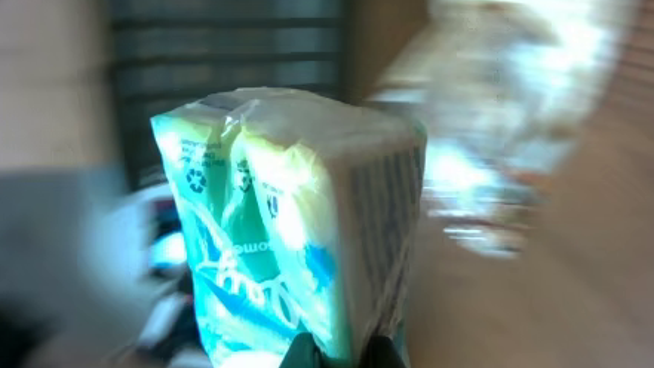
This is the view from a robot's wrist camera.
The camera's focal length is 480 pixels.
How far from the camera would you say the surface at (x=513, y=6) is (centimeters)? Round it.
About 24 cm.
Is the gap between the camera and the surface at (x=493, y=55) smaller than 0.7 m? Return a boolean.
True
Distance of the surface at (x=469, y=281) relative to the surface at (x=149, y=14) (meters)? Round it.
Approximately 0.38 m.
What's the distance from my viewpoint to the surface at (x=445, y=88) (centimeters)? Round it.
Around 32 cm.
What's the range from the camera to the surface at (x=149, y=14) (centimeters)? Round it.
Close to 47 cm.
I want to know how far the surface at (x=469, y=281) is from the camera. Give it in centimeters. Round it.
Estimated at 36 cm.
